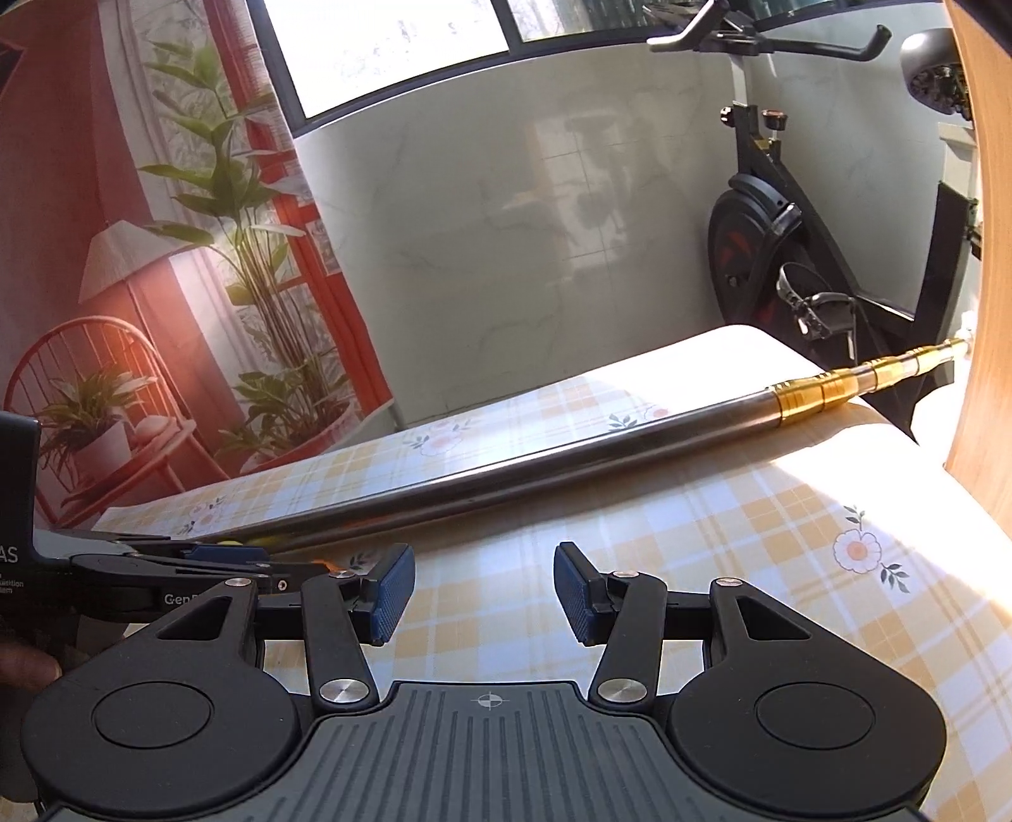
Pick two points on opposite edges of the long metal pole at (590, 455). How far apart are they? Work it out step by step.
Physical span ≈ 2.5 cm
Endpoints: (586, 439), (596, 476)
Span in pixels = √((596 − 586)² + (476 − 439)²) = 38 px
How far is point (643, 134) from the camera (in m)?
1.073
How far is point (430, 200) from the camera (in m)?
1.186
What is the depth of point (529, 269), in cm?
130.4
